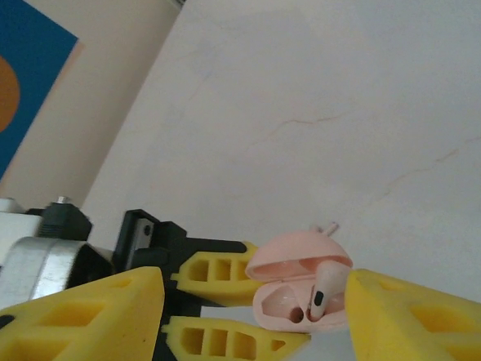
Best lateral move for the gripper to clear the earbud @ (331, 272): left.
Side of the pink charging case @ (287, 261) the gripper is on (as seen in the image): left
